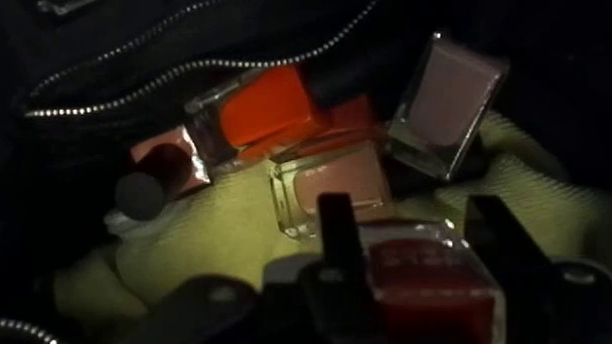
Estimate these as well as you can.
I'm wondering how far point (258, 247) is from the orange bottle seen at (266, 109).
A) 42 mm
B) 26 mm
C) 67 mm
C) 67 mm
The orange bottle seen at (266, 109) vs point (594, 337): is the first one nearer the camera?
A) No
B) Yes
A) No
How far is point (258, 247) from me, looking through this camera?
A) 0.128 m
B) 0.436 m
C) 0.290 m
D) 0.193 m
C) 0.290 m
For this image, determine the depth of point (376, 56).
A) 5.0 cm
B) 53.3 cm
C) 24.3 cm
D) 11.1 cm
C) 24.3 cm
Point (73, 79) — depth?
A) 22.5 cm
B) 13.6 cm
A) 22.5 cm
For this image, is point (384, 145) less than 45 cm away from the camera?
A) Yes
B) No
A) Yes
